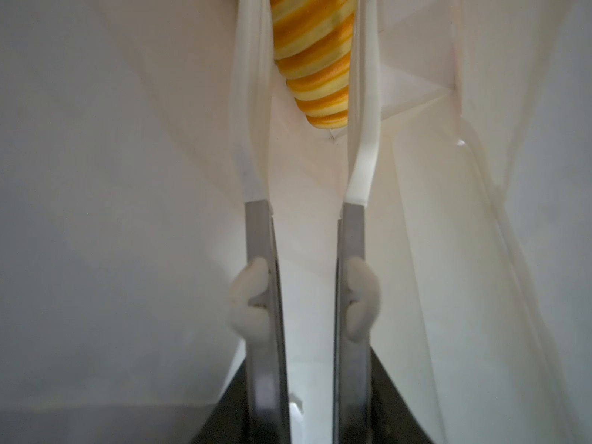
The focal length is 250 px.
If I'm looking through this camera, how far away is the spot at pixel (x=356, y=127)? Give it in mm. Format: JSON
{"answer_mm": 90}
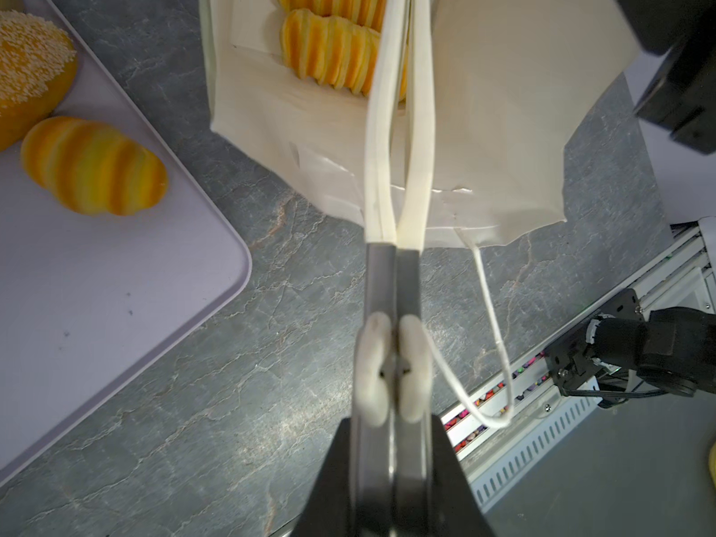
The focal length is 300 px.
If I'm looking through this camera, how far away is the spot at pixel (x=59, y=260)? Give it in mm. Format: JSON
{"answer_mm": 271}
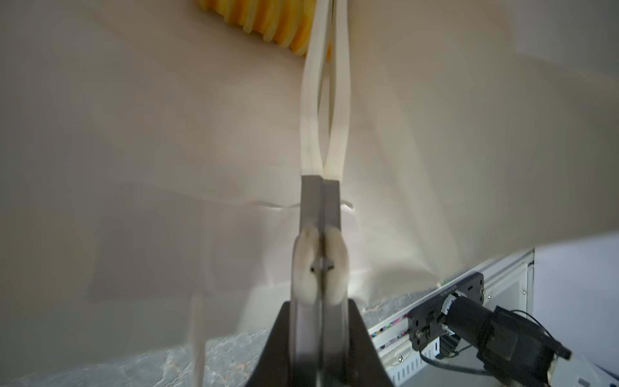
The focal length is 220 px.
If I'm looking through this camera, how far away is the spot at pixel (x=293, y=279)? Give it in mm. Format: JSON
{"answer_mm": 69}
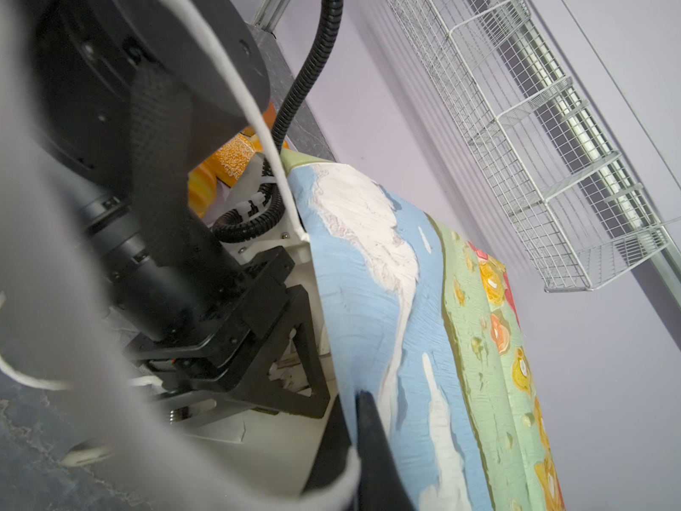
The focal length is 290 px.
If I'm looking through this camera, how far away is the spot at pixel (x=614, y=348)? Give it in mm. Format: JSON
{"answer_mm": 446}
